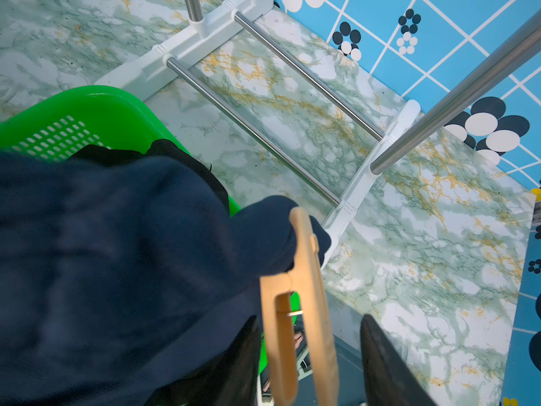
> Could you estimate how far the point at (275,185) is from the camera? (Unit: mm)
401 millimetres.
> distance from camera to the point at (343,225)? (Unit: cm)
35.0 centimetres.
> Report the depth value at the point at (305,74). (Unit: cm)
45.1 centimetres.
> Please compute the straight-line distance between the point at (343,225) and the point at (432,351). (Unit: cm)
25.1 centimetres.
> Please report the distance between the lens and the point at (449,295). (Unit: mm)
372 millimetres.
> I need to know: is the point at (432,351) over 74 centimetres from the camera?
No.
